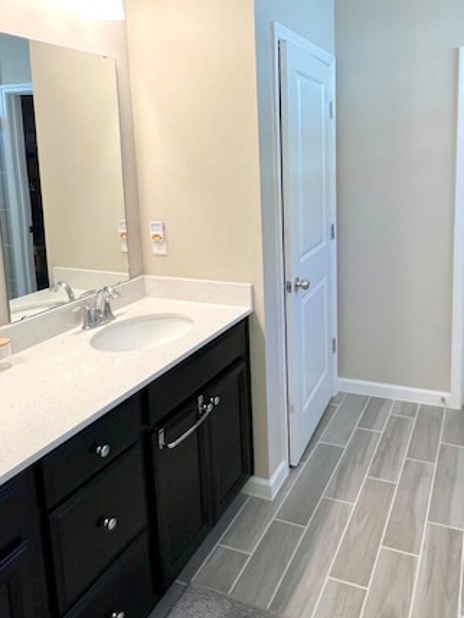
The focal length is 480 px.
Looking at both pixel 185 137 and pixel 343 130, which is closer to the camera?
pixel 185 137

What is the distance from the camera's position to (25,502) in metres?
1.27

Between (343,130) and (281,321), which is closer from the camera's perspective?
(281,321)

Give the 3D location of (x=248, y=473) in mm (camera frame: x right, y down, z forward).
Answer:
(103, 696, 2318)

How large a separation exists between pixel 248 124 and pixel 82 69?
695mm

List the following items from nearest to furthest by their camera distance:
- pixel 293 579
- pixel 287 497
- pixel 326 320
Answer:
1. pixel 293 579
2. pixel 287 497
3. pixel 326 320

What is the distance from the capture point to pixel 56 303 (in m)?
1.96

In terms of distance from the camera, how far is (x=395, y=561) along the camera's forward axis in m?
1.96

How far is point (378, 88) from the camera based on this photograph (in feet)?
8.16

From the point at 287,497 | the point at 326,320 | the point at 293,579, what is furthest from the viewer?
the point at 326,320

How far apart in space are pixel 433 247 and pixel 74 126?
1.97 m

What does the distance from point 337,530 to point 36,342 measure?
4.66 feet

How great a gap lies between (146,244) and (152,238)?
5cm

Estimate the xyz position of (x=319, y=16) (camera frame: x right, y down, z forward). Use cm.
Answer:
(47, -159, 228)

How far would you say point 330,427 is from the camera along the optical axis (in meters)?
2.85

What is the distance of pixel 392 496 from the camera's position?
2.28 metres

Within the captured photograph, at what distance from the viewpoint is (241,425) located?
7.14 feet

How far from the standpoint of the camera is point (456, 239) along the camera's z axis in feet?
8.26

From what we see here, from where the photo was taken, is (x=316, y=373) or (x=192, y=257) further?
(x=316, y=373)

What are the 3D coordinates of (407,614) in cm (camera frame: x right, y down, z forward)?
(61, 100, 176)

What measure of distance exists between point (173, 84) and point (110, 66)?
0.89ft

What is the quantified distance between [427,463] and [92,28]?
2534 mm

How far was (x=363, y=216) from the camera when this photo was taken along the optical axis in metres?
2.76
